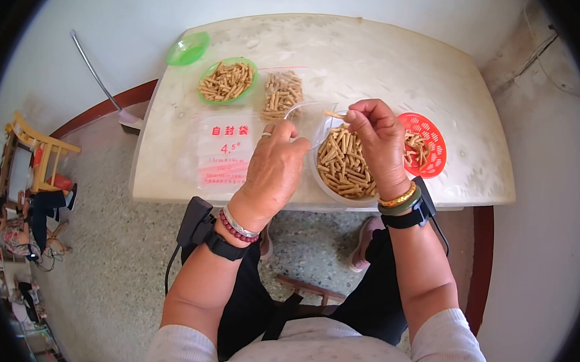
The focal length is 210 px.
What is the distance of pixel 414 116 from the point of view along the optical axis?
0.43 metres

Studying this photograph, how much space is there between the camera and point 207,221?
252 millimetres

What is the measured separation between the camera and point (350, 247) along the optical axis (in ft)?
2.70

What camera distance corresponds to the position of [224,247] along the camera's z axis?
0.816 ft

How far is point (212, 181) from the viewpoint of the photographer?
0.44 m

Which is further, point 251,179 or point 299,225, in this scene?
point 299,225

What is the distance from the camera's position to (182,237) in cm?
24.9

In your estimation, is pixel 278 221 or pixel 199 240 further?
pixel 278 221

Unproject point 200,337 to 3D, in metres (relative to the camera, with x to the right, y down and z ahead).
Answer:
(-0.120, 0.206, 0.192)

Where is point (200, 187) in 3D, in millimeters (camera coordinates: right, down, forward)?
(-203, 12, 432)

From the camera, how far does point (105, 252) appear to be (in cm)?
85.2

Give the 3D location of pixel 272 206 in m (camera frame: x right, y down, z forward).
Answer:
(-0.022, 0.031, 0.251)

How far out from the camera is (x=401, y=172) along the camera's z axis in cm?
24.7

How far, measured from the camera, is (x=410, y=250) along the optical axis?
251mm

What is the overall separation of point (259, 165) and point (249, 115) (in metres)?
0.25

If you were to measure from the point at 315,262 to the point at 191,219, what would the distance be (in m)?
0.68

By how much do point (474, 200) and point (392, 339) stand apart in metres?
0.46

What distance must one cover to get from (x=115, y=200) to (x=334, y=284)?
131.5cm

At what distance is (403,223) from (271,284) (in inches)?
27.94

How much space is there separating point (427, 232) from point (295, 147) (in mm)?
229
